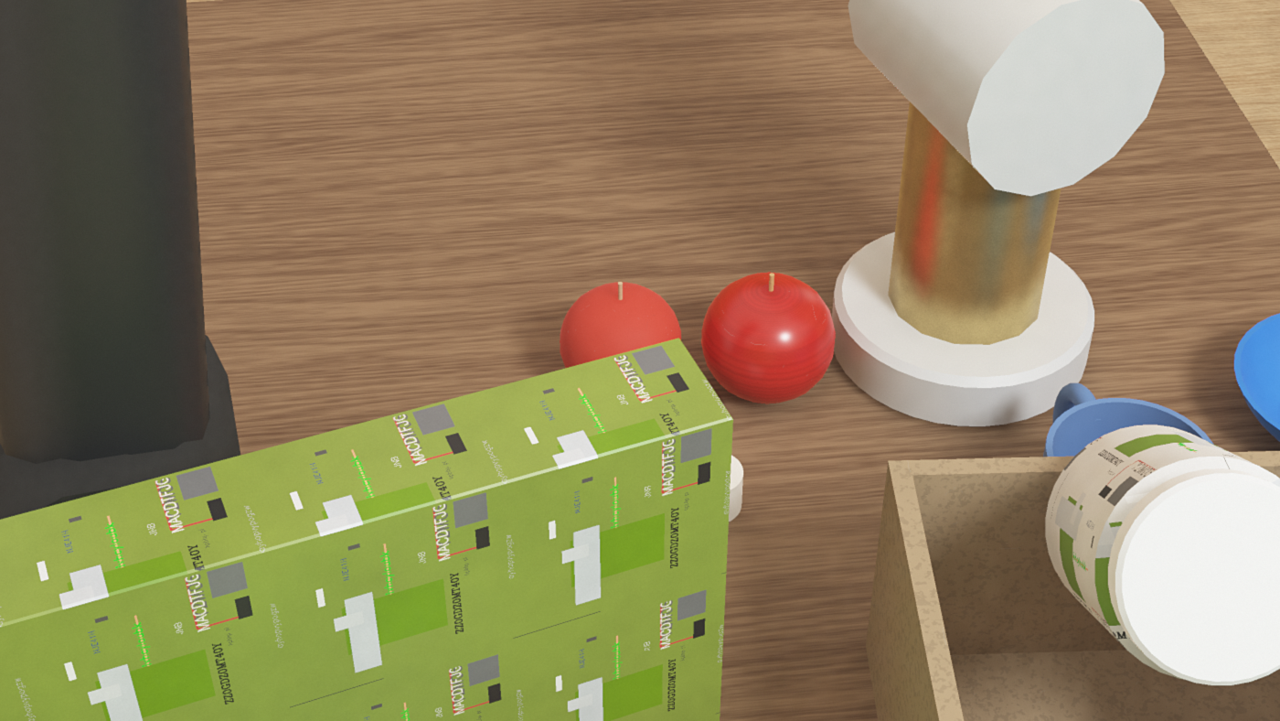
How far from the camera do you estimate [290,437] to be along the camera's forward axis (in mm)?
985

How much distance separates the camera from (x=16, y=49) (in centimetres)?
61.3

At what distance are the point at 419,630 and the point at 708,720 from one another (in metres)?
0.165

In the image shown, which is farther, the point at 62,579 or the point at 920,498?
the point at 920,498

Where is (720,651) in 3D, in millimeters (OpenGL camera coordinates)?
(33, -122, -785)

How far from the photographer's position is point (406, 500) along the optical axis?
0.666 meters

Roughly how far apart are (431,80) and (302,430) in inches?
13.46

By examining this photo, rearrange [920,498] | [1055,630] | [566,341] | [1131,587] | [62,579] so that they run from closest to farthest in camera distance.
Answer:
[62,579] < [1131,587] < [920,498] < [1055,630] < [566,341]

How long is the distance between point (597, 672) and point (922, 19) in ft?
1.132

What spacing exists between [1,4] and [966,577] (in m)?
0.471

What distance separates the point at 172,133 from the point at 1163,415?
0.483 meters

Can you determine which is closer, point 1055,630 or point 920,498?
point 920,498

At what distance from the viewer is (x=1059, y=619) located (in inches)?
33.75

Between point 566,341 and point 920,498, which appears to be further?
point 566,341

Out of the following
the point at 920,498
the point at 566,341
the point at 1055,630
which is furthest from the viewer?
the point at 566,341

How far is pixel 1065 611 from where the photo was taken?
0.854m

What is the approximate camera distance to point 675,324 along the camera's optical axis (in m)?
0.987

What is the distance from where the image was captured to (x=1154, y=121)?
3.973 feet

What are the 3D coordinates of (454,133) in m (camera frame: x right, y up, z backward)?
(-0.118, 0.145, -1.200)

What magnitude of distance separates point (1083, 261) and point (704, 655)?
43.3 centimetres

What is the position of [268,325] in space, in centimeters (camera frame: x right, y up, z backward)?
(-20.9, 2.0, -105.5)

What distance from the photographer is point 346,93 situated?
123.5 centimetres

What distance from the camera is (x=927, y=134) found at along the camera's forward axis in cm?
92.5
